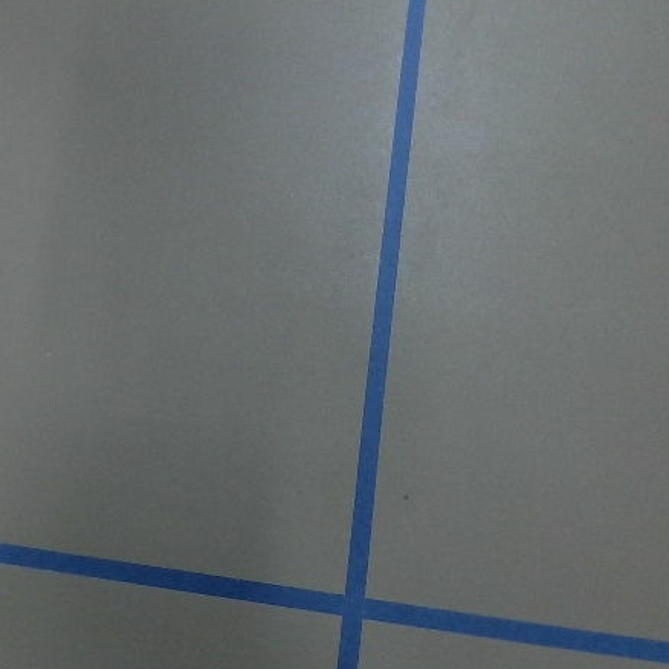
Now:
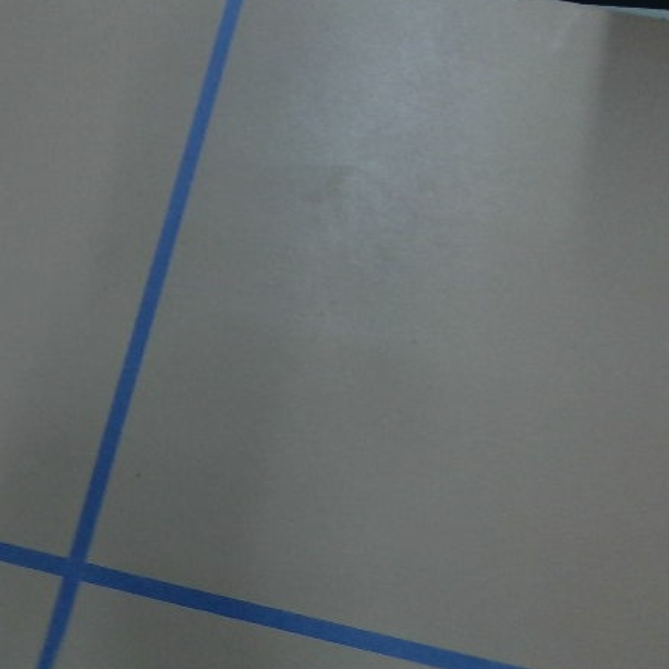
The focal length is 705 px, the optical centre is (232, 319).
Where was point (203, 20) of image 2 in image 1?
[390, 12]
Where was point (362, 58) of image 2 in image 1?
[565, 34]
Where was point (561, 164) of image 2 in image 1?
out of view
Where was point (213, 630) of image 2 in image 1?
[517, 657]
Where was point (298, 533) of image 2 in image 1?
[592, 542]
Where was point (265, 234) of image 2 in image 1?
[496, 226]
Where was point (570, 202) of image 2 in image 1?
out of view
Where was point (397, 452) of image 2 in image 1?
out of view
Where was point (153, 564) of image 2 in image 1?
[439, 592]
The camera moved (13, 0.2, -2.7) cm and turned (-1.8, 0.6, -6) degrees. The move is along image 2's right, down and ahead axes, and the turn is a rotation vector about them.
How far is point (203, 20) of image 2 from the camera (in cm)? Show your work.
Same point in image 1: (390, 12)
Lens distortion: small
With the camera's turn undone = (390, 12) rotated by (1.8, -0.6, 6) degrees = (417, 4)
Parallax in x = 417 − 203 = 214 px
Pixels from centre = 417 − 232 = 185 px
Depth = (focal length × move right − pixels from centre × move ahead) / parallax = (705 × 13 − 185 × (-2.7)) / 214 = (9165 − (-499.5)) / 214 = 9664.5 / 214 = 45.2 cm
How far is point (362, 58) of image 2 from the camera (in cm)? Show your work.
Same point in image 1: (565, 34)
Lens distortion: small
With the camera's turn undone = (565, 34) rotated by (1.8, -0.6, 6) degrees = (589, 46)
Parallax in x = 589 − 362 = 227 px
Pixels from centre = 589 − 232 = 357 px
Depth = (focal length × move right − pixels from centre × move ahead) / parallax = (705 × 13 − 357 × (-2.7)) / 227 = (9165 − (-963.9)) / 227 = 10128.9 / 227 = 44.6 cm
